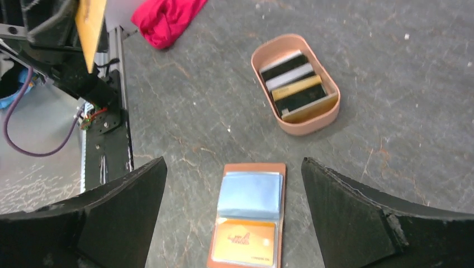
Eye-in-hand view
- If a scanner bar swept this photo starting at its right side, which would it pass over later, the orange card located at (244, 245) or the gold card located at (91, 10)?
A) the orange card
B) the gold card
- B) the gold card
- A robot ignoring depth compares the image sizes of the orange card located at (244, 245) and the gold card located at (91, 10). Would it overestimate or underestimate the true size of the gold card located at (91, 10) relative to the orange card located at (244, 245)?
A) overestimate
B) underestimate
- A) overestimate
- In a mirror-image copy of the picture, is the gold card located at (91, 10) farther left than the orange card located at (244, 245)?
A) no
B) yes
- A) no
